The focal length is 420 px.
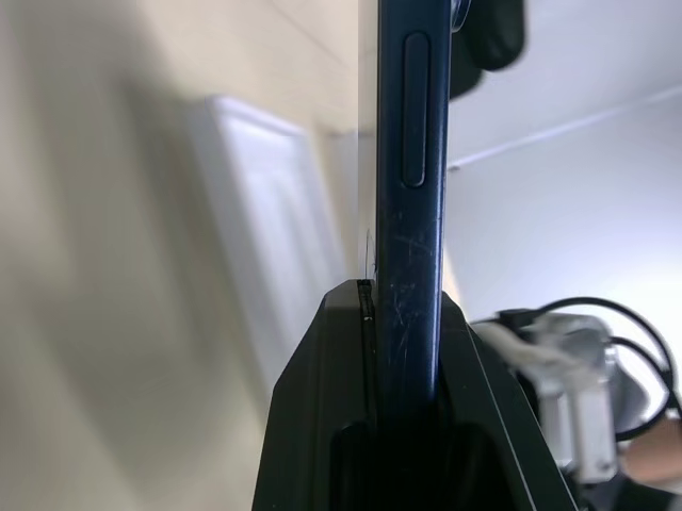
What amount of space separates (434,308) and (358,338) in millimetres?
16

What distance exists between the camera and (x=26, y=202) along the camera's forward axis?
0.370 feet

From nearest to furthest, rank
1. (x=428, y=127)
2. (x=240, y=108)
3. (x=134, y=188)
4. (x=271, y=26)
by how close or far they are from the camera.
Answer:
1. (x=428, y=127)
2. (x=134, y=188)
3. (x=240, y=108)
4. (x=271, y=26)

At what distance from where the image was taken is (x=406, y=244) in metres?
0.061

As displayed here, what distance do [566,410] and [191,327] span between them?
0.152m

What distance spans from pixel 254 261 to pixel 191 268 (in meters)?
0.036

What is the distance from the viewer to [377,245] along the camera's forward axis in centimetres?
6.1

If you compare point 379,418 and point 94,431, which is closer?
point 379,418

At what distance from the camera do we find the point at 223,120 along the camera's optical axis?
0.197 m

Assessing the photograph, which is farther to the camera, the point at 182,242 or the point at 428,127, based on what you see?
the point at 182,242

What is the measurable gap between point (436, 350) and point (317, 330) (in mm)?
22

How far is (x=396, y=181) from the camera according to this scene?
61 millimetres

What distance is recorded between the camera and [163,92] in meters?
0.171

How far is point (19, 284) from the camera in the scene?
10.7cm

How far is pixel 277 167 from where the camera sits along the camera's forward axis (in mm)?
236

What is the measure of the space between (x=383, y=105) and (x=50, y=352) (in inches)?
4.24

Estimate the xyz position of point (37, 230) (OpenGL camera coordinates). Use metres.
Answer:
(-0.084, 0.007, -0.114)

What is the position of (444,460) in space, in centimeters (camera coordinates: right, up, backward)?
(1.5, -3.0, -6.1)

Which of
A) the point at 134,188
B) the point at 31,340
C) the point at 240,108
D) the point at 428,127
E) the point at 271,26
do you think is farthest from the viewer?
the point at 271,26

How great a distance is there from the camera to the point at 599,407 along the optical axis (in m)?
0.171

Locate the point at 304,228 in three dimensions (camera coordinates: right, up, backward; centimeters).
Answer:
(-2.3, 1.7, -24.8)

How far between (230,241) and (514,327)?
182mm
